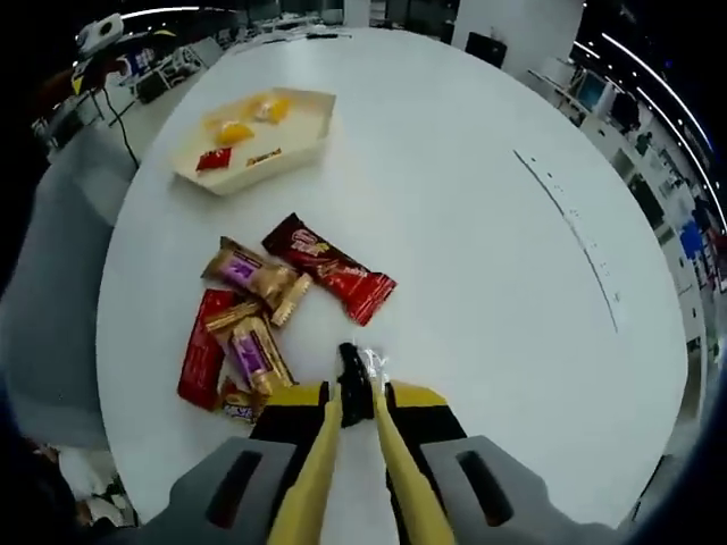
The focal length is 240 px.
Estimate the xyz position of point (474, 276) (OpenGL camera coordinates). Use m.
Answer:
(0.090, 0.001, -0.174)

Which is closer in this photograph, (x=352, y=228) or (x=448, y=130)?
(x=352, y=228)

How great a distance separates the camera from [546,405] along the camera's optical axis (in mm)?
128

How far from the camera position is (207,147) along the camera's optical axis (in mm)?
231

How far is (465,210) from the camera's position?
20.3 centimetres

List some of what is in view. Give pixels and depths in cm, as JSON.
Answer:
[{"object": "tray", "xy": [284, 157], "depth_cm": 18.7}, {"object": "red bar", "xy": [332, 269], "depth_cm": 15.9}]

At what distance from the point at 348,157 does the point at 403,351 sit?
194 millimetres

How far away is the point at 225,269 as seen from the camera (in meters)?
0.15

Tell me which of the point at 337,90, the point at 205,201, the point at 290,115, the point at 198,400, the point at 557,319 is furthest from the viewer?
the point at 337,90

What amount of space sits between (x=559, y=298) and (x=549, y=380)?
80 mm

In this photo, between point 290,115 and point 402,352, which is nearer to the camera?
point 402,352

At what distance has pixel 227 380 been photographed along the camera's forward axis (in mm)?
128

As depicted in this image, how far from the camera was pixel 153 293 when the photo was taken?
0.16m

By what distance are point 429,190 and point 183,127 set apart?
0.44m

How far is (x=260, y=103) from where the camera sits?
25.0 centimetres

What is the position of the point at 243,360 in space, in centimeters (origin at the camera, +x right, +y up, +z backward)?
(-6.8, -4.9, -12.4)

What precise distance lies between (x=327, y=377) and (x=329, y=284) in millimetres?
60

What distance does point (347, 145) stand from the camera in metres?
0.24
